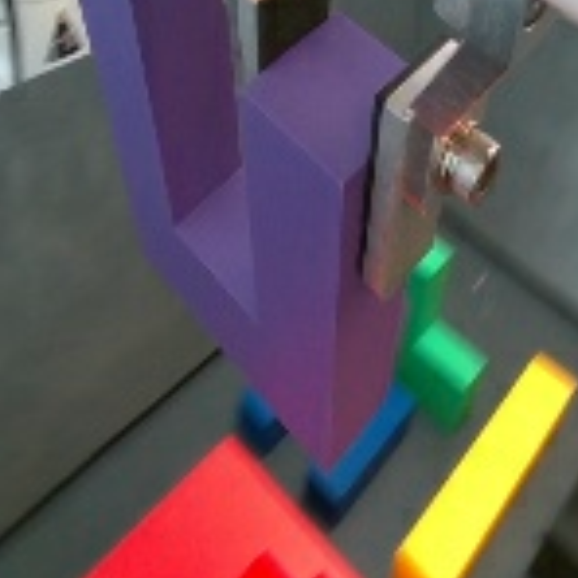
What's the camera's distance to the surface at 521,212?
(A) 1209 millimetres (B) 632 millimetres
B
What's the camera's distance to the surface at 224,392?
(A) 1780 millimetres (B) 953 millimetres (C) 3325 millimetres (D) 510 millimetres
D
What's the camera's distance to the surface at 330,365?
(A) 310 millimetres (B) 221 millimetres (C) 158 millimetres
C
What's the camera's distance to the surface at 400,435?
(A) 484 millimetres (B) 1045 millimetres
A
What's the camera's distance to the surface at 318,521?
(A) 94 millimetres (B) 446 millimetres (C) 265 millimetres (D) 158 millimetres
B
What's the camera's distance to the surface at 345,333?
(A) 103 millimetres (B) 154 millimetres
B
